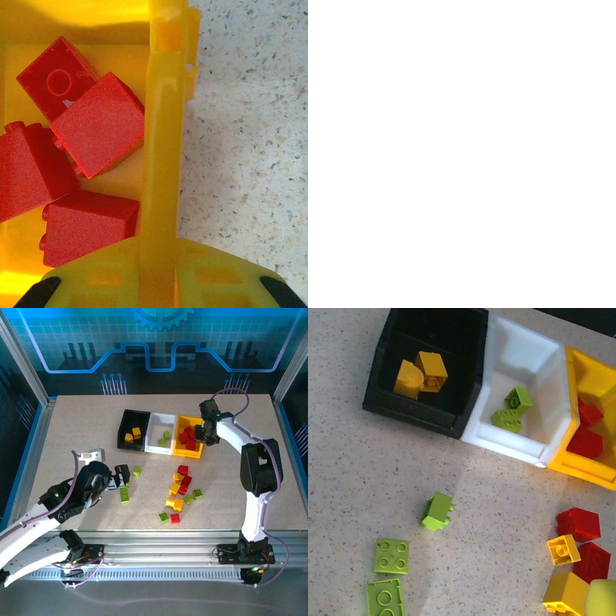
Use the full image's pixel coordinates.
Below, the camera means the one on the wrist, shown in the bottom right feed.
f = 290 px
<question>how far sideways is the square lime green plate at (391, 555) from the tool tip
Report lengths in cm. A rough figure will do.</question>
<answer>5 cm left</answer>
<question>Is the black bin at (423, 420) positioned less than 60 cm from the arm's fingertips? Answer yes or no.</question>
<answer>yes</answer>
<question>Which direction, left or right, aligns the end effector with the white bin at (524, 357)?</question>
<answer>right</answer>
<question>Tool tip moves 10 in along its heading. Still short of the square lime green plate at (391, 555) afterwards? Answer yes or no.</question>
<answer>no</answer>
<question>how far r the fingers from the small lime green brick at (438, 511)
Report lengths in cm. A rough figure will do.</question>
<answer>roughly 21 cm</answer>
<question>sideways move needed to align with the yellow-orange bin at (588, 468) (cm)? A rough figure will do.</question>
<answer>19 cm right</answer>
